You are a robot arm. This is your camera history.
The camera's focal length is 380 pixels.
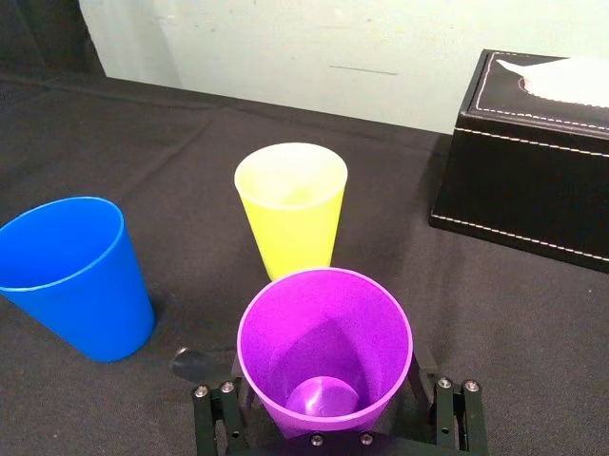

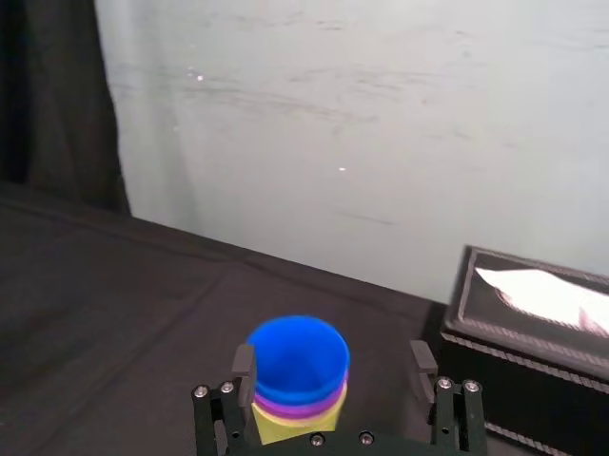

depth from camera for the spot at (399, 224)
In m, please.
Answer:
The image puts the spot at (399, 224) at a depth of 0.695 m.
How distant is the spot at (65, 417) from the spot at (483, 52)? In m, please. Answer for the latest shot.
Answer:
As the crow flies, the spot at (483, 52) to the spot at (65, 417) is 0.640 m.
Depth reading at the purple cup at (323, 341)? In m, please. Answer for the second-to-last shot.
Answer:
The camera sees the purple cup at (323, 341) at a depth of 0.181 m.
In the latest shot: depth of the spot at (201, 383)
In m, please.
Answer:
From the look of it, the spot at (201, 383) is 0.330 m from the camera.
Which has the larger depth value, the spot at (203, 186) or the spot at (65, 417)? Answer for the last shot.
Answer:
Seen from the camera, of the spot at (203, 186) and the spot at (65, 417) the further one is the spot at (203, 186).
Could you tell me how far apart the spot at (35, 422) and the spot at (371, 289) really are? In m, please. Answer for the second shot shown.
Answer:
The estimated distance from the spot at (371, 289) to the spot at (35, 422) is 0.342 m.
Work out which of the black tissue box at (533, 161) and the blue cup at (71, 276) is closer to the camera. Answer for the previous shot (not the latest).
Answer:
Between the black tissue box at (533, 161) and the blue cup at (71, 276), the one more in the foreground is the blue cup.
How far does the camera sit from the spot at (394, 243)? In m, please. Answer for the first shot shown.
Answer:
Looking through the camera, the spot at (394, 243) is about 0.284 m away.
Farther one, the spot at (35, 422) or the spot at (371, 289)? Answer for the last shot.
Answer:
Of the spot at (35, 422) and the spot at (371, 289), the more distant from the viewpoint is the spot at (371, 289).
